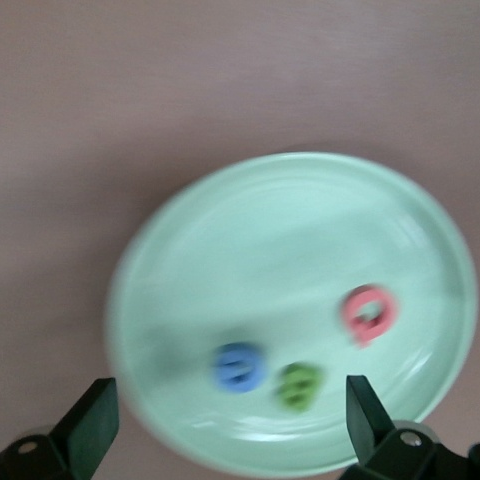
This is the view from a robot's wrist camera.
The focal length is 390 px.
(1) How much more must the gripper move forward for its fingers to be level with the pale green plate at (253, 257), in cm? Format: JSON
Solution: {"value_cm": 6.3}
